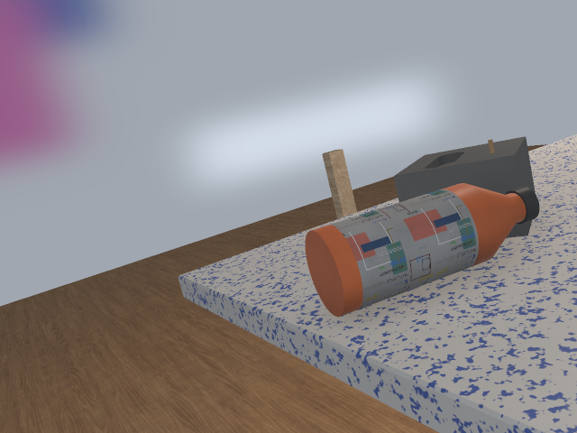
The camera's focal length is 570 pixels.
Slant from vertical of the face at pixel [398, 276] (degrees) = 20
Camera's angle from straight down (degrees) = 81
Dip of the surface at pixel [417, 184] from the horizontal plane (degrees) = 90
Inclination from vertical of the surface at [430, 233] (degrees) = 21
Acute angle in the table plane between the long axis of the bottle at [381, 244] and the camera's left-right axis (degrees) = 19
